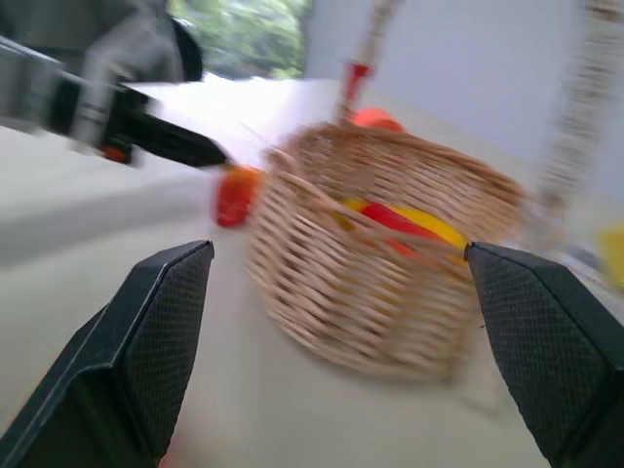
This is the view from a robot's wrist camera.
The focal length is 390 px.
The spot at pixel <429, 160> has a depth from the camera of 34.8 cm.
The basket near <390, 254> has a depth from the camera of 20.1 cm.
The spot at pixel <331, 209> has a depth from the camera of 20.2 cm.
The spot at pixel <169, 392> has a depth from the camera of 7.1 cm.
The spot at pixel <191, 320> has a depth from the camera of 8.6 cm.
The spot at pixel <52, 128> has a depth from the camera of 27.7 cm.
